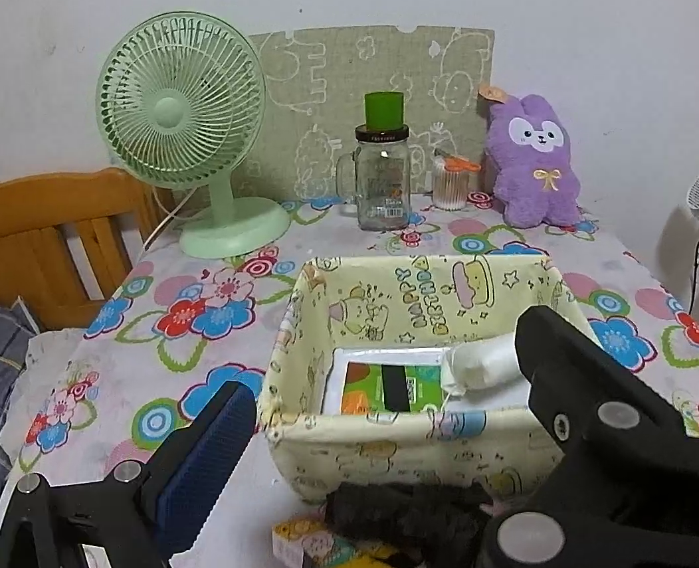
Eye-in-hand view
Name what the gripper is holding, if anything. Nothing, its jaws are open
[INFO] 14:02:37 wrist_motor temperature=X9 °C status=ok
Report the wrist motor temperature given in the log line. The wrist motor temperature is X9 °C.
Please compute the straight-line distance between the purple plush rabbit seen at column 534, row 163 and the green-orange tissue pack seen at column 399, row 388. 0.405 m
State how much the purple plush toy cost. I can't tell the plush toy's price from a photo.
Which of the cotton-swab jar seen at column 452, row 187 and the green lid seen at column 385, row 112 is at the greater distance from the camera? the cotton-swab jar
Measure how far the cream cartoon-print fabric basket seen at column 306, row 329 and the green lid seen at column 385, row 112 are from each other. 0.328 m
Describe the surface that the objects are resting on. The objects are on a table covered with a white cloth printed with colourful flowers.
